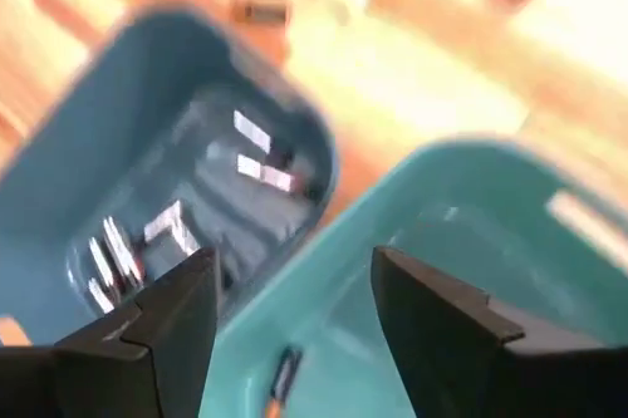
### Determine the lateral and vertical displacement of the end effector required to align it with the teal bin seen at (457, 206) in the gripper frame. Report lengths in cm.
Right 9.7 cm, down 3.0 cm.

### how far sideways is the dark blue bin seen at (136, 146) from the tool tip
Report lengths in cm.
Left 9.6 cm.

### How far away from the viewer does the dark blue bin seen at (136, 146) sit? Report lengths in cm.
27.6 cm.

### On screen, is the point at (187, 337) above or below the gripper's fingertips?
Below.

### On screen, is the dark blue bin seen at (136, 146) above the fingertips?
Yes.

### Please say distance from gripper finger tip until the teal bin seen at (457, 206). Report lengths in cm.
15.0 cm.

